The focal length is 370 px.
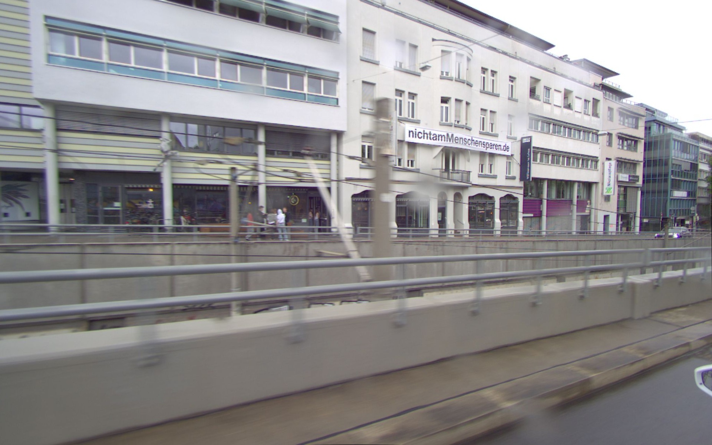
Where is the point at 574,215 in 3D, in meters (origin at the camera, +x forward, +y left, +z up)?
(43.94, -26.04, 1.14)

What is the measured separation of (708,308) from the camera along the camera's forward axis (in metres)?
6.17

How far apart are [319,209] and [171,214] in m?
10.5

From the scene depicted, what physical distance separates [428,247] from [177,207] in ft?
48.5

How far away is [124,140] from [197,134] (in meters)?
5.96

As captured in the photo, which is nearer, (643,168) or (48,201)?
(48,201)

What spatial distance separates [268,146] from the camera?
2227 cm

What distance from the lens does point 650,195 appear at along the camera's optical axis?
61006 mm

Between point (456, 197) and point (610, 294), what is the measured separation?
2647 cm

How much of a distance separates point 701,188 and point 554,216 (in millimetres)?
44889

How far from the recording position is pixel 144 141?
19.1 m

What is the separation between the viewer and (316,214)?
26067mm

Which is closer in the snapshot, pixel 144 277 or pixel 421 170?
pixel 144 277

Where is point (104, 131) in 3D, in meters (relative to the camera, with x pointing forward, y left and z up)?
(18.26, 12.70, 4.48)

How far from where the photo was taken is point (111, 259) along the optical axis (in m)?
9.15

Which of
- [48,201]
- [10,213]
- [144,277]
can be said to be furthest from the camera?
[10,213]

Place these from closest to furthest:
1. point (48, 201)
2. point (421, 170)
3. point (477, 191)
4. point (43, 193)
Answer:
point (48, 201) → point (43, 193) → point (421, 170) → point (477, 191)

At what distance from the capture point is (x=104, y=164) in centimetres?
1835

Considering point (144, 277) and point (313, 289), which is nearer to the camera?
point (144, 277)

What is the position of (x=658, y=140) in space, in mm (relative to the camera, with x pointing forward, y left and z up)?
(59786, -49049, 13262)

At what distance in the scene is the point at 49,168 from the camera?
16.9 m

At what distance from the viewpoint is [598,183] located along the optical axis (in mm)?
44929

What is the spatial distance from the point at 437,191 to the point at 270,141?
14.5m
